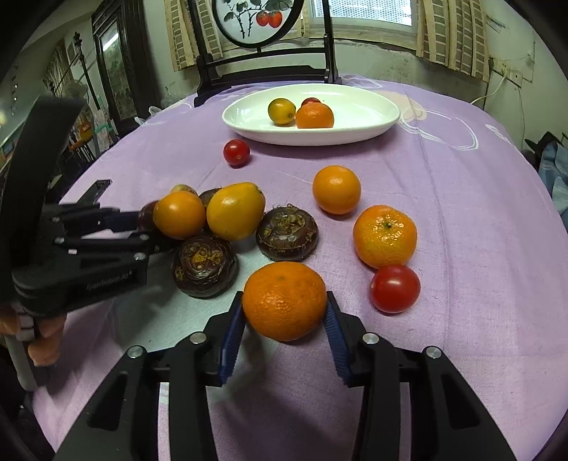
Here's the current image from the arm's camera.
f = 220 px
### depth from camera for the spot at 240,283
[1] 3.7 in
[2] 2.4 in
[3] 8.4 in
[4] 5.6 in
4

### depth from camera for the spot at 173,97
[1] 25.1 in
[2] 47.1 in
2

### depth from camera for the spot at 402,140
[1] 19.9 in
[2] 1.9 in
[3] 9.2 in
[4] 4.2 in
3

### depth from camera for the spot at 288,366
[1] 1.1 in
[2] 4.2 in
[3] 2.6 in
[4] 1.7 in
2

